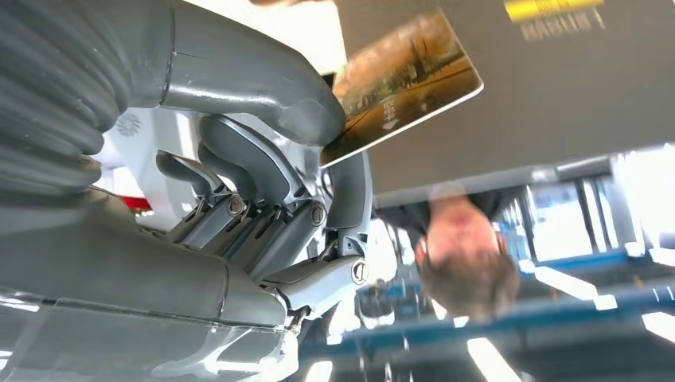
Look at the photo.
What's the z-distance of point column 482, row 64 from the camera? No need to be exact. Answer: 30cm
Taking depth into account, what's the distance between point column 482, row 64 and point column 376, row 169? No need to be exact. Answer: 13cm
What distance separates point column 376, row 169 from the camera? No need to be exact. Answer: 29cm
